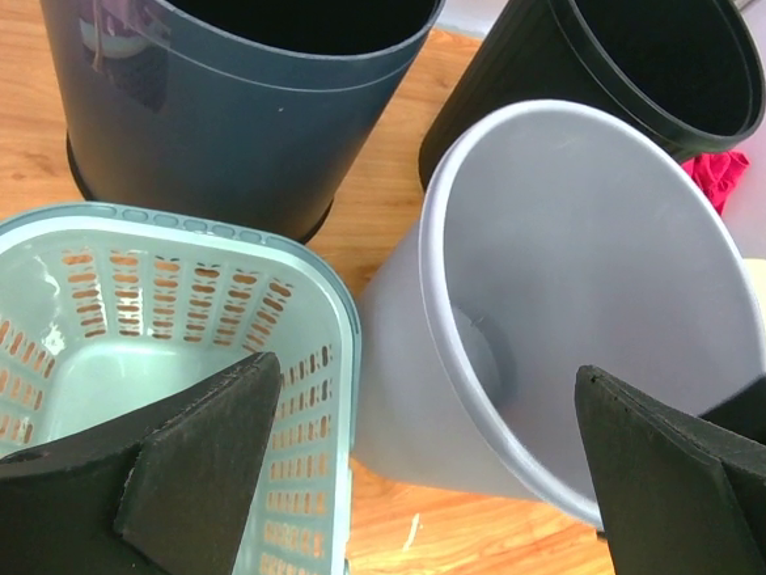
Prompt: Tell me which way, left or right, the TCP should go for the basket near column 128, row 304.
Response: left

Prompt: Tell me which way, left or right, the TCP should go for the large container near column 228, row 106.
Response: left

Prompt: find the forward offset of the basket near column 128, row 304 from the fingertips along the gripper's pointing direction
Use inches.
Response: 5.2 inches

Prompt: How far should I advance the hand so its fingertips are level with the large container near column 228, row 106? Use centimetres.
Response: 16.6 centimetres

